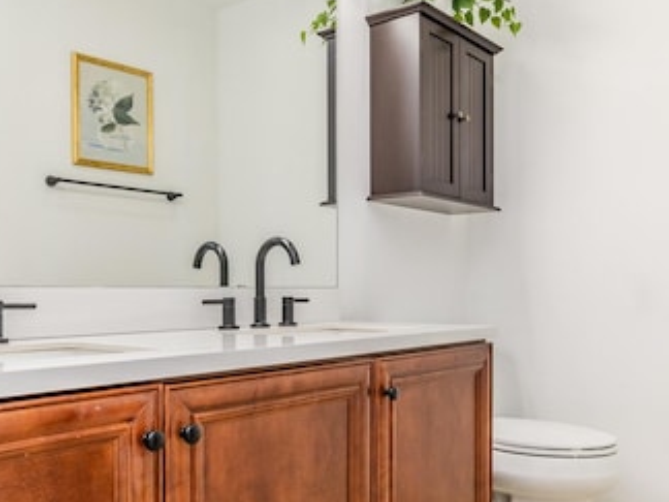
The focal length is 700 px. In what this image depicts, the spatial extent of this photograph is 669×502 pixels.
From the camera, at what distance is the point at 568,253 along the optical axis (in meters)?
2.55

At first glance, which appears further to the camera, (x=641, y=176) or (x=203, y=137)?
(x=641, y=176)

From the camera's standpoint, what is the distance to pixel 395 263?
2.45 m

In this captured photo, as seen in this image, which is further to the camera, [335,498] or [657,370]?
[657,370]

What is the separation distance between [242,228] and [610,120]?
1399 mm

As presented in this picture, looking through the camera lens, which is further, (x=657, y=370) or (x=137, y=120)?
(x=657, y=370)

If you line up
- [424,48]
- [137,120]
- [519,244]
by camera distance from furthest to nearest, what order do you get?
[519,244], [424,48], [137,120]

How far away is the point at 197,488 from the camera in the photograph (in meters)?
1.10

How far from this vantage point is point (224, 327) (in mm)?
1887

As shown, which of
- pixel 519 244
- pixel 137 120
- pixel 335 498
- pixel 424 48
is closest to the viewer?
pixel 335 498

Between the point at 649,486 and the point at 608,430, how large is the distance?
0.23 m

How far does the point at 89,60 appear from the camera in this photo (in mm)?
1694

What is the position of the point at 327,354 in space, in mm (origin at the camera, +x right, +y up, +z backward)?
(-12, -205, -1372)

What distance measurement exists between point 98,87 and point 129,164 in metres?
0.19

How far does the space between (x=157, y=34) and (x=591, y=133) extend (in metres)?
1.55

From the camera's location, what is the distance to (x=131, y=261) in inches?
68.1

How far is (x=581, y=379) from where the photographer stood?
250 cm

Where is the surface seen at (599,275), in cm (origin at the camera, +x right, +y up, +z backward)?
(97, -9, -247)

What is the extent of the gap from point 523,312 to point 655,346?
51 cm

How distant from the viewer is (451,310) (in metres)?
2.73

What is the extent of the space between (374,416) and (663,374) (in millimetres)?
1345

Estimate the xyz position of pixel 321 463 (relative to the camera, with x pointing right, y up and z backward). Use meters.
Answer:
(-0.02, -0.41, -1.34)

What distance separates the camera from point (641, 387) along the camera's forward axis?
7.74ft
